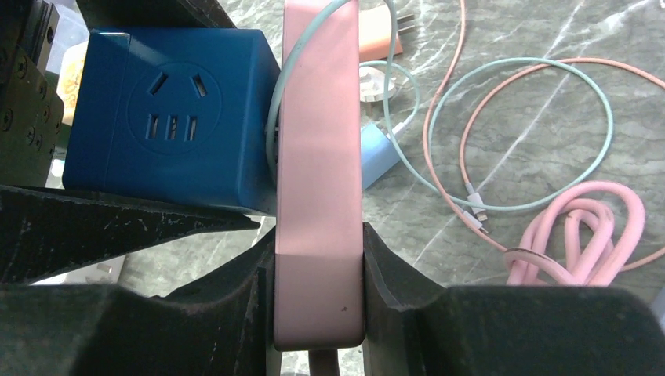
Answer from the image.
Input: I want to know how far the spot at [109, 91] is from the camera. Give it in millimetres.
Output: 106 mm.
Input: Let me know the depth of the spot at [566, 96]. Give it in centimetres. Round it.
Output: 25 cm.
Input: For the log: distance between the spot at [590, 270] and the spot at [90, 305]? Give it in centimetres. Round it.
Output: 24 cm.
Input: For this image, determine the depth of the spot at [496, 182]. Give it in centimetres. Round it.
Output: 25 cm.
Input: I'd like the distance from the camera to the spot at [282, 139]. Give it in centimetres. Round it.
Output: 11 cm.
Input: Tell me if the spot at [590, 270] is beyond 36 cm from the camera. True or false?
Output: False.
